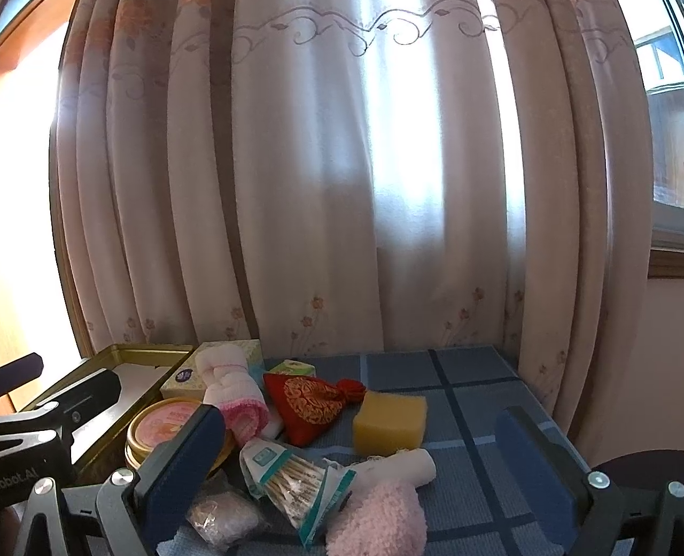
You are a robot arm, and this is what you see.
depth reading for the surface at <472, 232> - 42.2 centimeters
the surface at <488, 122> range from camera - 37.1 centimeters
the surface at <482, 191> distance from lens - 40.2 centimeters
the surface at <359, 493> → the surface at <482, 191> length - 38.3 centimeters
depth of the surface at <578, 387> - 31.9 centimeters
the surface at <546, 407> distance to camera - 34.0 centimeters
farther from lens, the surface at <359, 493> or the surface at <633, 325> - the surface at <633, 325>
